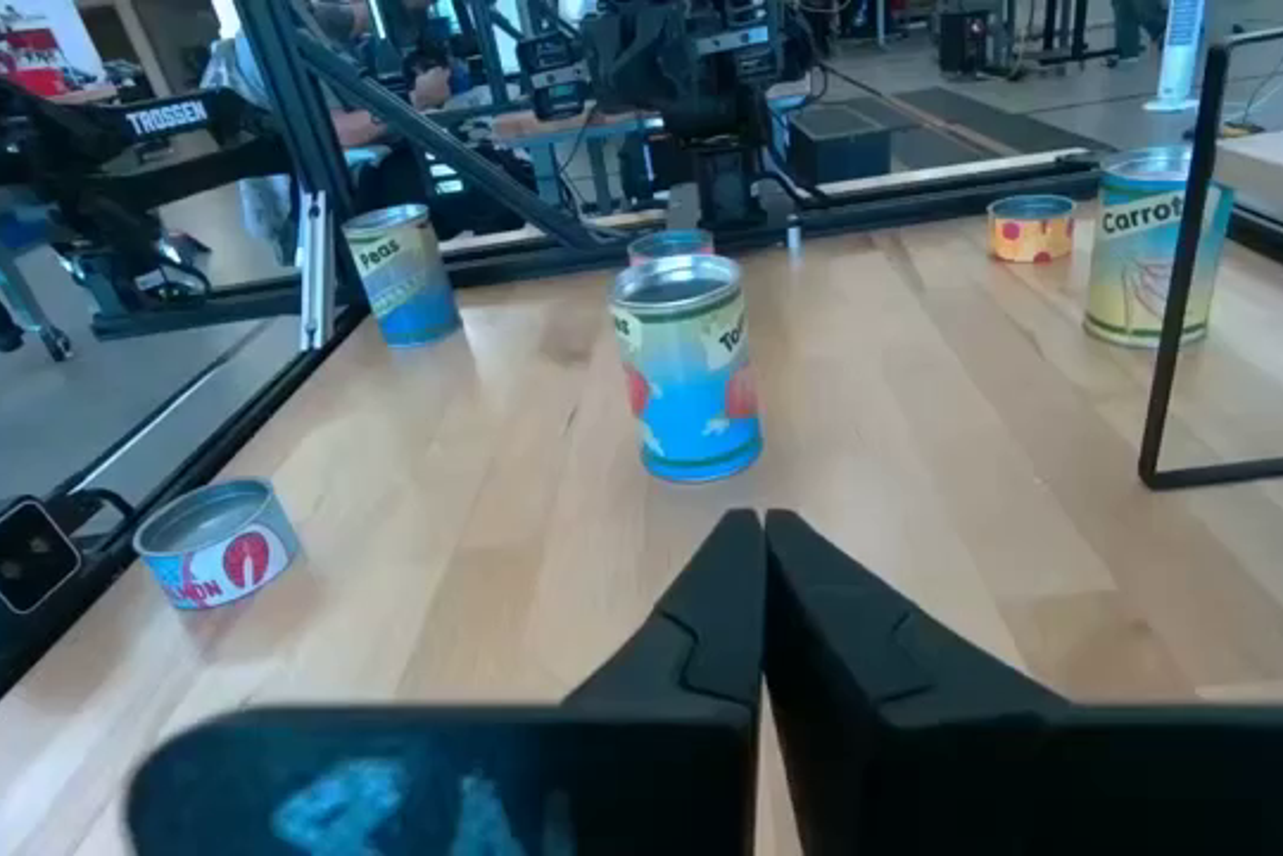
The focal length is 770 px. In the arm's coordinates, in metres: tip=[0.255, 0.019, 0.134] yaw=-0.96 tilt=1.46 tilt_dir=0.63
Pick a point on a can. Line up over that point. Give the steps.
Can: pixel (678, 296)
Going straight down, the gripper lands: below the image
Offset right in the image ~ -0.024 m
Offset up in the image ~ 0.267 m
Image right, in the arm's axes = (cos(yaw), sin(yaw)) = (cos(-0.96), sin(-0.96)) = (0.574, -0.819)
Image up, in the arm's axes = (-sin(yaw), cos(yaw)) = (0.819, 0.574)
Move = offset right * image right + offset up * image up = -0.024 * (0.574, -0.819) + 0.267 * (0.819, 0.574) = (0.205, 0.173) m
New position = tip + move = (0.255, 0.019) + (0.205, 0.173) = (0.460, 0.192) m
Distance to move = sqrt(0.205**2 + 0.173**2) = 0.268 m
Lined up already (within 0.02 m)? 0.268 >= 0.02, so no
